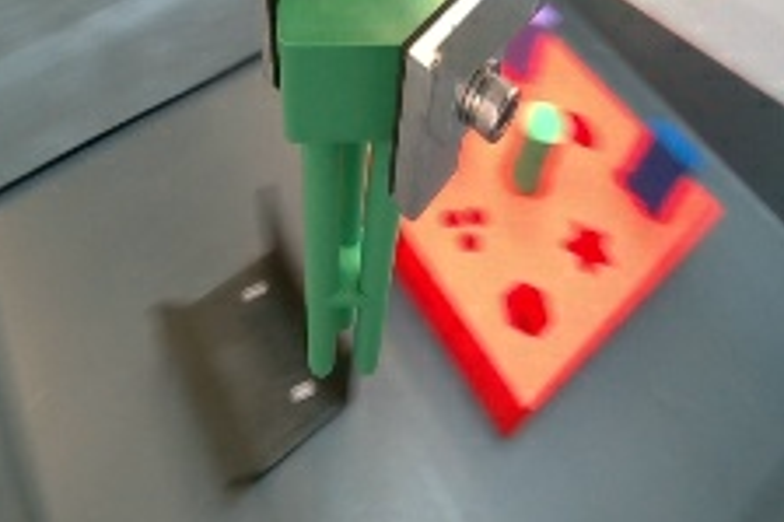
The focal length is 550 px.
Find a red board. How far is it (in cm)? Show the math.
Position in the image: (523, 292)
Edge pixels: (438, 330), (638, 119)
Span in the image = sqrt((638 - 438)^2 + (330 - 119)^2) = 291 px
Actual span: about 23.7 cm
Distance from the camera = focal length * actual span / span in the image = 550 * 23.7 / 291 = 44.8 cm
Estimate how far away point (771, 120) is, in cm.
48.5
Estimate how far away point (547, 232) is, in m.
0.432
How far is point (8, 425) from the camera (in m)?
0.402
